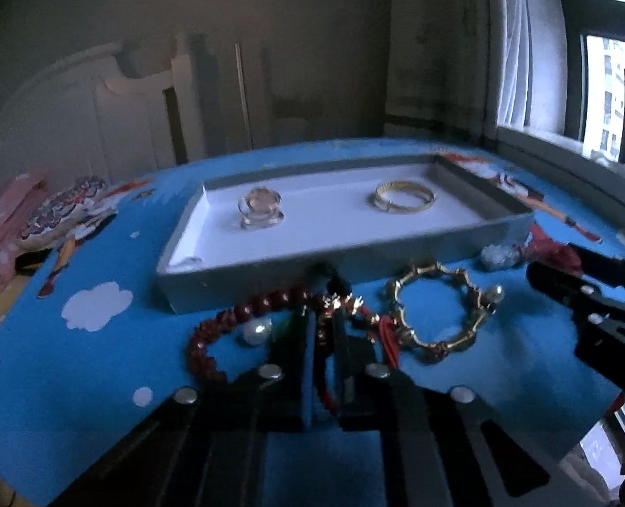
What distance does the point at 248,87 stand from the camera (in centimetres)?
82.2

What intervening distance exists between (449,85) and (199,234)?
29.29 inches

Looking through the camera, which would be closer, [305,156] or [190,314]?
[190,314]

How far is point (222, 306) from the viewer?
164 millimetres

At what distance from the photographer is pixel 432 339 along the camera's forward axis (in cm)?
13.2

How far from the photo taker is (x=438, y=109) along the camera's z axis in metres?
0.637

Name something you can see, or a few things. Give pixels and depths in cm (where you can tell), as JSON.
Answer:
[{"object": "red cord bracelet", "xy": [387, 340]}, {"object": "gold link bracelet", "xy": [445, 309]}, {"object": "grey tray", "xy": [325, 265], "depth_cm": 15.7}, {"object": "gold bangle", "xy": [405, 196]}, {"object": "ring", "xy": [261, 207]}, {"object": "dark red bead bracelet", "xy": [235, 319]}]

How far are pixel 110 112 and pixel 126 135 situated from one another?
12.9cm

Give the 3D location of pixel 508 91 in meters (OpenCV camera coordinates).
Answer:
(0.463, -0.389, 0.441)

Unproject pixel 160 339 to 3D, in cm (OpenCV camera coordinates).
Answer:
(-9.5, 5.3, 14.6)

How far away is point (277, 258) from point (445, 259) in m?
0.116

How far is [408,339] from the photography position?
0.424 feet

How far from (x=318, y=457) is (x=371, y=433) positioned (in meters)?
0.025

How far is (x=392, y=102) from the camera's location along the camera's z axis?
27.83 inches

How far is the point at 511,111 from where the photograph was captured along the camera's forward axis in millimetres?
489

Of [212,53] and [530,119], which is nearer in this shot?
[530,119]

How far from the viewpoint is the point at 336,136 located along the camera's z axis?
96.0 centimetres

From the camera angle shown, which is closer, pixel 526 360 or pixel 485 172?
pixel 526 360
